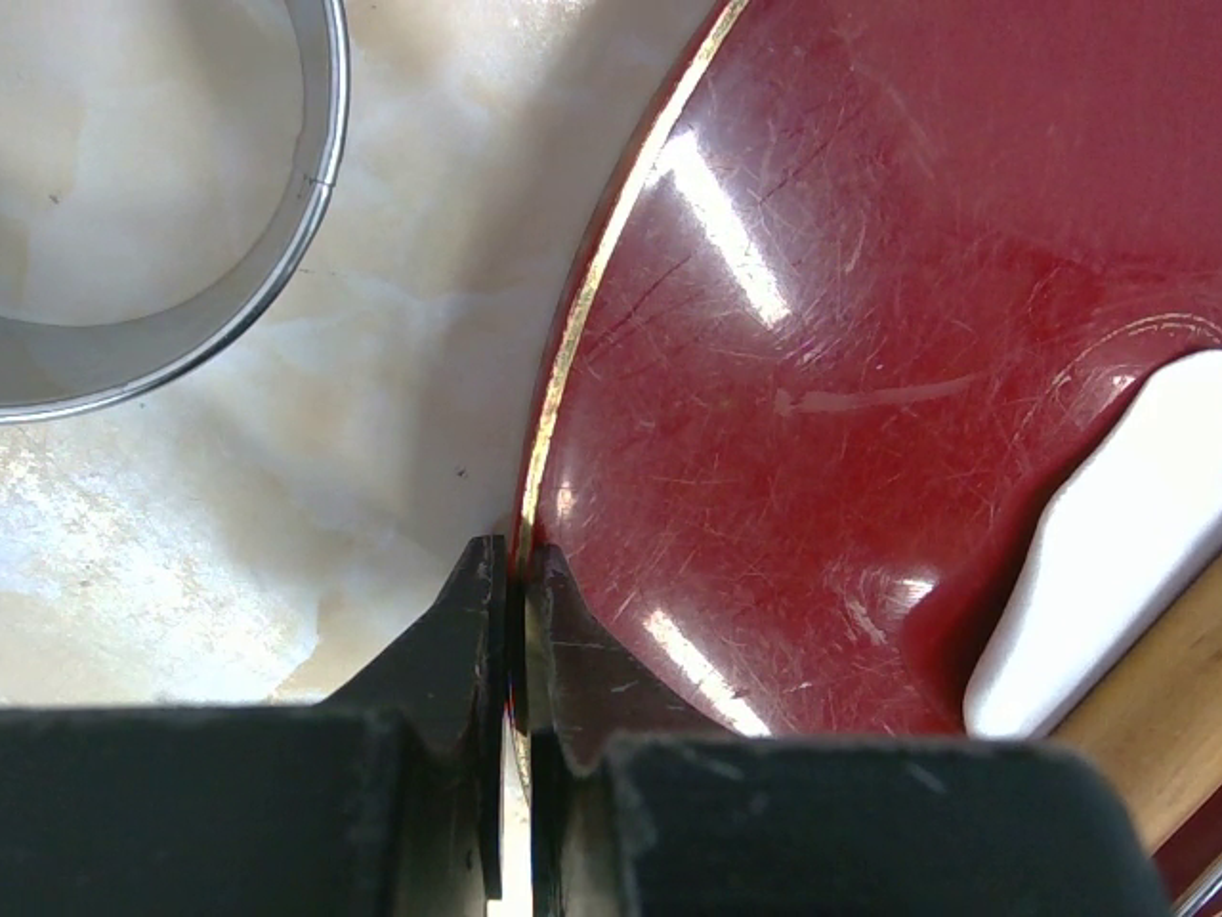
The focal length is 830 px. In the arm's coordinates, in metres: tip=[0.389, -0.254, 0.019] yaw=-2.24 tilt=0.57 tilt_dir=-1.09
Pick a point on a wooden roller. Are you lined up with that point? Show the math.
Wooden roller: at (1205, 686)
Going straight down, the gripper lands at: (513, 564)
Gap right in the picture ≈ 0.158 m
Gap up in the picture ≈ -0.041 m
Picture right, in the arm's axes = (cos(yaw), sin(yaw)) = (cos(-2.24), sin(-2.24)) = (-0.620, -0.784)
Picture up, in the arm's axes = (-sin(yaw), cos(yaw)) = (0.784, -0.620)
Move = gap right × picture right + gap up × picture up = 0.158 × (-0.620, -0.784) + (-0.041) × (0.784, -0.620) = (-0.130, -0.098) m
Target = tip + move = (0.389, -0.254) + (-0.130, -0.098) = (0.259, -0.352) m
Length of the move = √((-0.130)² + (-0.098)²) = 0.163 m
Lined up (within 0.02 m)? 0.163 ≥ 0.02, so no
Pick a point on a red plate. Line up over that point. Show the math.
Red plate: at (957, 205)
Going straight down, the gripper lands at: (513, 564)
Gap right in the picture ≈ 0.081 m
Gap up in the picture ≈ 0.062 m
Picture right, in the arm's axes = (cos(yaw), sin(yaw)) = (cos(-2.24), sin(-2.24)) = (-0.620, -0.784)
Picture up, in the arm's axes = (-sin(yaw), cos(yaw)) = (0.784, -0.620)
Move = gap right × picture right + gap up × picture up = 0.081 × (-0.620, -0.784) + 0.062 × (0.784, -0.620) = (-0.002, -0.102) m
Target = tip + move = (0.389, -0.254) + (-0.002, -0.102) = (0.387, -0.356) m
Length of the move = √((-0.002)² + (-0.102)²) = 0.102 m
Lined up before the move (within 0.02 m)? 0.102 ≥ 0.02, so no
